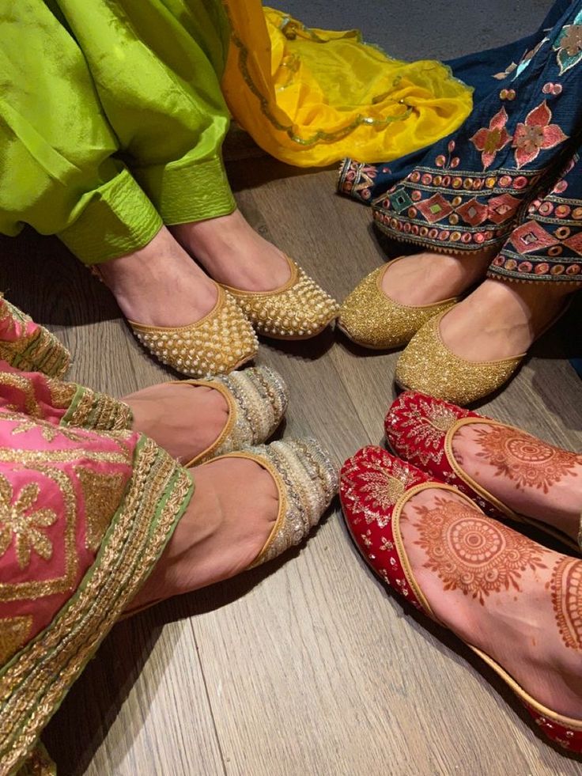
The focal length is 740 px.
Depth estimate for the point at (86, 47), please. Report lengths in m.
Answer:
0.603 metres.
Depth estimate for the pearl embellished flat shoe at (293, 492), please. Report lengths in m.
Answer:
0.634 metres.
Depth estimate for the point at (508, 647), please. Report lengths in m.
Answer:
0.569 metres.
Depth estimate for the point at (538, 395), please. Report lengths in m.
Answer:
0.739 metres.
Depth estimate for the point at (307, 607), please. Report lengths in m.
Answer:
0.631 metres.
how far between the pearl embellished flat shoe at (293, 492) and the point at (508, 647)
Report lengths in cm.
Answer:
20.9 centimetres.
